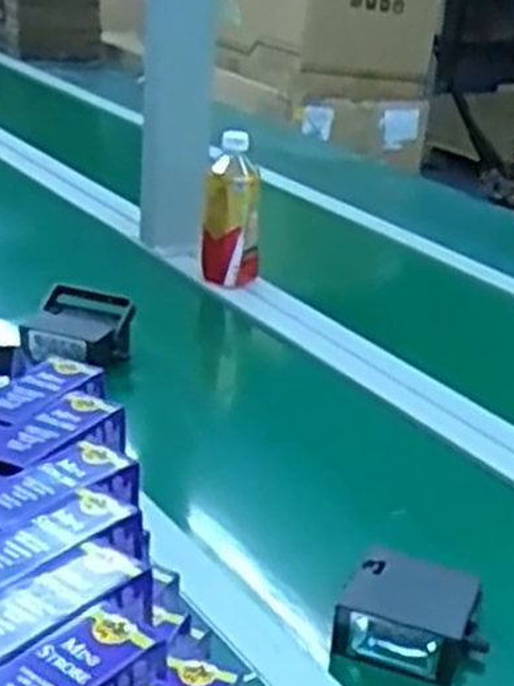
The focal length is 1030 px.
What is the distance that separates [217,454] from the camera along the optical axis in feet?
4.794

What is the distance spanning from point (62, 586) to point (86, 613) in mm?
26

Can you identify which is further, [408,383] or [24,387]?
[408,383]

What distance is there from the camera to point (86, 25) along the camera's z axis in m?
2.783

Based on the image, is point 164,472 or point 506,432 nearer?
point 506,432

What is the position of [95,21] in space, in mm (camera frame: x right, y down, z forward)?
(-421, -844, 2840)

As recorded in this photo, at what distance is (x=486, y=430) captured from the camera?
104.5 centimetres

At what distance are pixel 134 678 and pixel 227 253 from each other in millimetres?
890

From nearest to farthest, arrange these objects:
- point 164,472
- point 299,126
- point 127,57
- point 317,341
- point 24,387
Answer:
point 24,387, point 317,341, point 164,472, point 299,126, point 127,57

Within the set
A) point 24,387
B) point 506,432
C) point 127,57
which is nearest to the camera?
point 24,387

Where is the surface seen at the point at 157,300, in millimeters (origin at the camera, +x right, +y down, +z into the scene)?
(-126, -52, 1336)

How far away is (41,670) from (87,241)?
0.996 metres

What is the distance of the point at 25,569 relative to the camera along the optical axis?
50.9cm

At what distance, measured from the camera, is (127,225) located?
151.7 cm

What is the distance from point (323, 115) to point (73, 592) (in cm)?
196.6

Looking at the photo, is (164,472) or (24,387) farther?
(164,472)

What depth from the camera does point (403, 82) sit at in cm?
240.4

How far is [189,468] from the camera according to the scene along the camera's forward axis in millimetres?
1487

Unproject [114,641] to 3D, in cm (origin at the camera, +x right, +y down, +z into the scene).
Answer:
(-6.4, 13.4, 45.8)

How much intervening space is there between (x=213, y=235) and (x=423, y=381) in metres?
0.331

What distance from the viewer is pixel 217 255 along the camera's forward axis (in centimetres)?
131.3

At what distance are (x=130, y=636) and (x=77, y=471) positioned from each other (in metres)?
0.143

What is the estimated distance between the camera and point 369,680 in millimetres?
708
